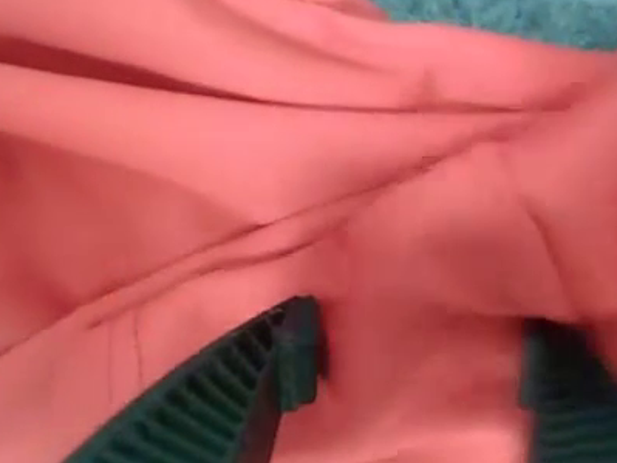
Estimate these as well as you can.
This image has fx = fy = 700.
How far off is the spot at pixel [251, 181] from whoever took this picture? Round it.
Roughly 13 cm
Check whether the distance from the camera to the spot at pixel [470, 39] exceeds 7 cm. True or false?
True
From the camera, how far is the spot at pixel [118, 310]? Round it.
Roughly 15 cm
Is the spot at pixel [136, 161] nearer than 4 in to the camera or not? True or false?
False
